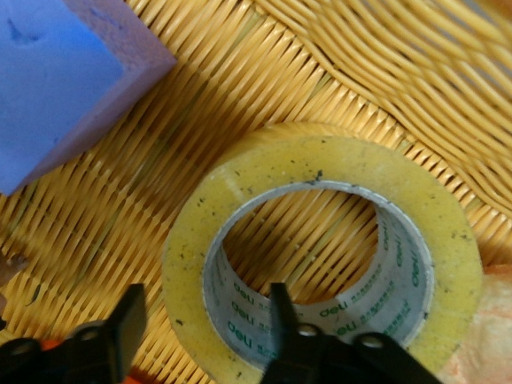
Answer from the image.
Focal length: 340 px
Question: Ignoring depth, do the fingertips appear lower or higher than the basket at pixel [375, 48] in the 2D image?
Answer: lower

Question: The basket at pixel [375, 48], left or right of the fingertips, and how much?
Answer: right: 62 mm

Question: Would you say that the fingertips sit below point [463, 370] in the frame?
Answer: no

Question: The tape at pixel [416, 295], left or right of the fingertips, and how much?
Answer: right: 79 mm

